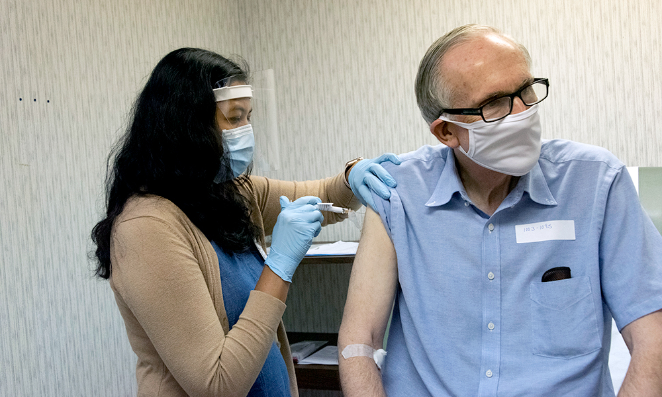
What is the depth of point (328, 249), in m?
2.69
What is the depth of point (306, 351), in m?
2.85
